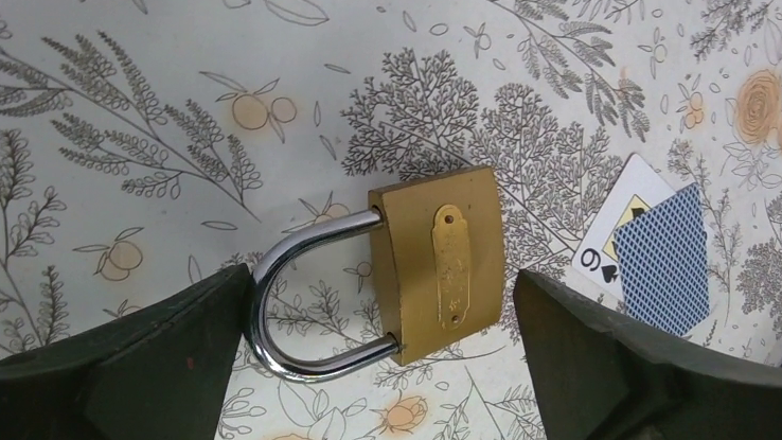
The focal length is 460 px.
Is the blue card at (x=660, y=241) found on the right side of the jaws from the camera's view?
yes
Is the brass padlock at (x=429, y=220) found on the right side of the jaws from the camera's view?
yes
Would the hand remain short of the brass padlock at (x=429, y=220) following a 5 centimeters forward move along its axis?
no
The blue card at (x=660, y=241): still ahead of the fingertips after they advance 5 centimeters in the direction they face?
yes
